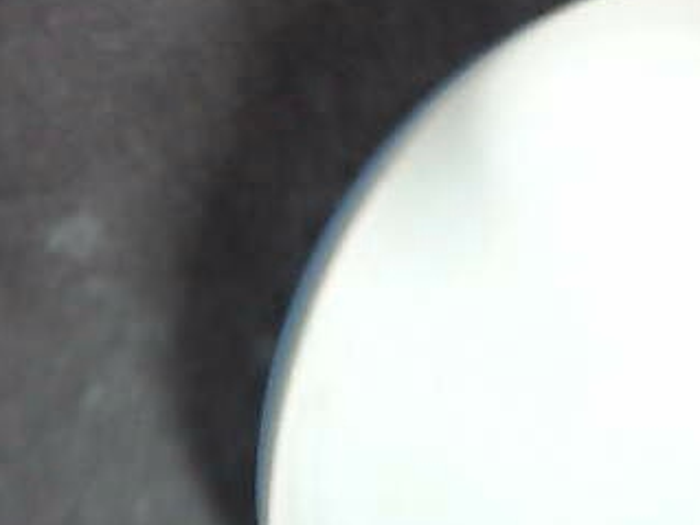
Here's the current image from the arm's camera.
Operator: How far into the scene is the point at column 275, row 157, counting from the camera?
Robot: Somewhere near 208 millimeters.
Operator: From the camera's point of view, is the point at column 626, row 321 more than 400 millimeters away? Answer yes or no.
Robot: no
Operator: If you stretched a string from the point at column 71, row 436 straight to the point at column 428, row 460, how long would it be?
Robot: They're about 72 millimeters apart.
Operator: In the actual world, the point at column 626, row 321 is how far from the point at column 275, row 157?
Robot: About 90 millimeters.
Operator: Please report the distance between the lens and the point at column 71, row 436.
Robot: I'd estimate 200 millimeters.
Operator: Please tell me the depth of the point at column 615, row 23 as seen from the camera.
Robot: 199 millimeters, roughly.
